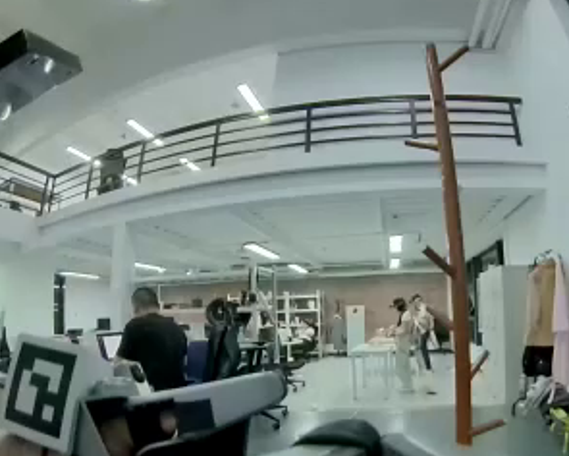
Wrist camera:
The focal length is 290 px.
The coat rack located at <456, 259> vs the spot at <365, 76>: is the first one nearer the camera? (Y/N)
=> Y
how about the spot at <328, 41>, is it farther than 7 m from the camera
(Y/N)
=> N
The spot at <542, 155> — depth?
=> 2.62 m.
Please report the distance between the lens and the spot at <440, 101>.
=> Close to 0.65 m.
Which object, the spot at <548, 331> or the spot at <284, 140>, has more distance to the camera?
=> I'd go with the spot at <284, 140>.
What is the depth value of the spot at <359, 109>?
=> Roughly 3.93 m.
